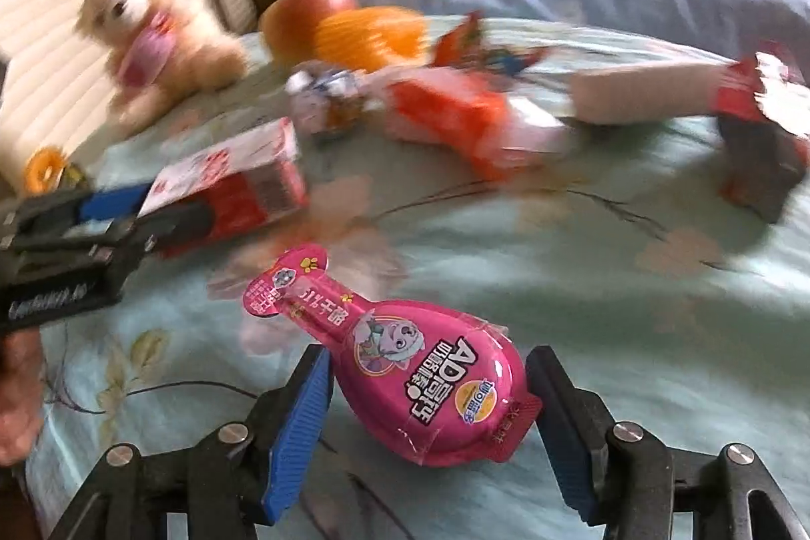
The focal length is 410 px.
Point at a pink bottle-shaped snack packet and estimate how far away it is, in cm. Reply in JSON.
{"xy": [418, 375], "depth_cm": 10.3}
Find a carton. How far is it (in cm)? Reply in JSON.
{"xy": [237, 183], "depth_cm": 17.2}
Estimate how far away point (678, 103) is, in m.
0.16
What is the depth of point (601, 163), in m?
0.18
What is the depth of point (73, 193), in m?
0.16
